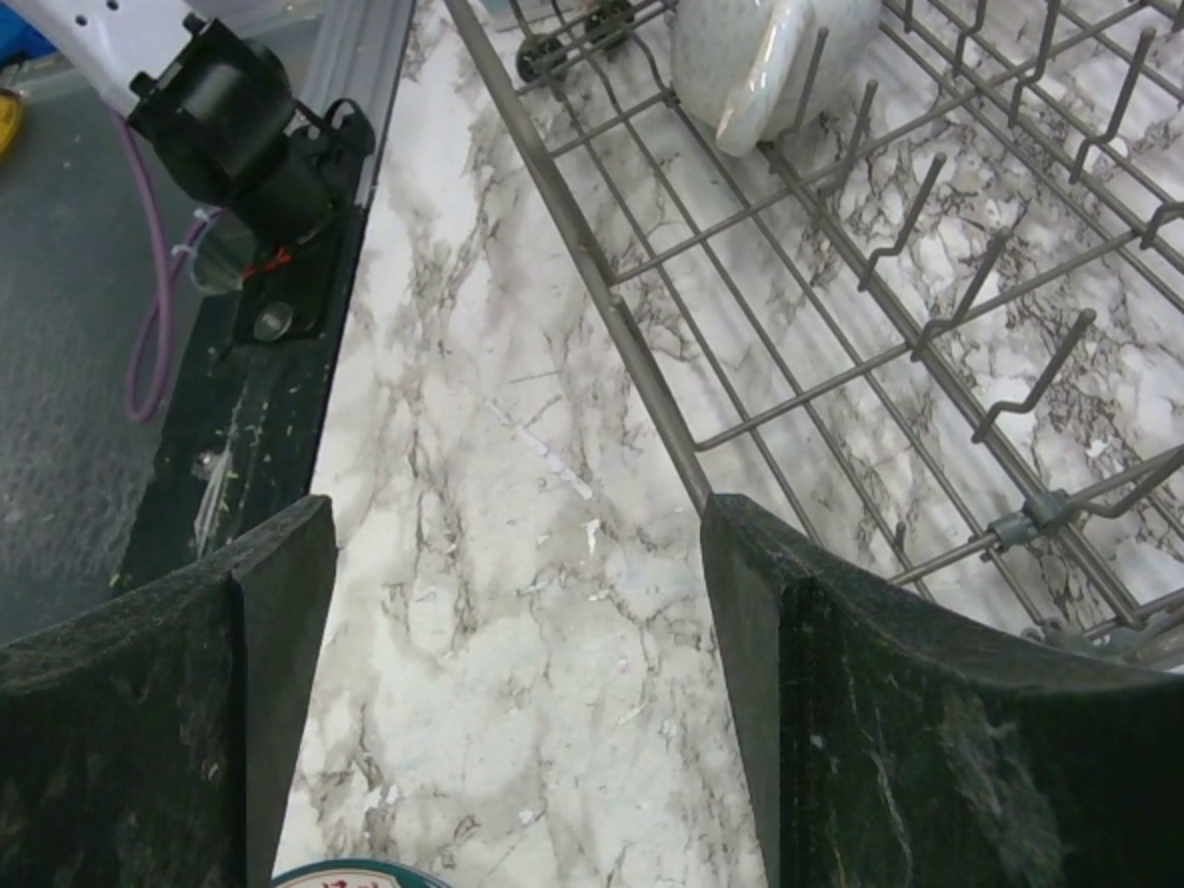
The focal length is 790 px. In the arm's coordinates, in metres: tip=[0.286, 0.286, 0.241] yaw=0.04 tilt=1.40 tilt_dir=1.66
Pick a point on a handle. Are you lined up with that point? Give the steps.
Handle: pixel (749, 107)
Going straight down, the gripper lands at: (702, 697)
Gap right in the picture: about 0.061 m
Gap up in the picture: about 0.234 m
Picture right, in the arm's axes = (cos(yaw), sin(yaw)) = (cos(0.04), sin(0.04)) = (0.999, 0.040)
Picture up, in the arm's axes = (-sin(yaw), cos(yaw)) = (-0.040, 0.999)
Move = gap right * picture right + gap up * picture up = 0.061 * (0.999, 0.040) + 0.234 * (-0.040, 0.999) = (0.052, 0.236) m
Goal = tip + move = (0.286, 0.286) + (0.052, 0.236) = (0.338, 0.522) m
Distance to move = sqrt(0.052^2 + 0.236^2) = 0.242 m
Lined up (within 0.02 m)? 0.242 >= 0.02, so no
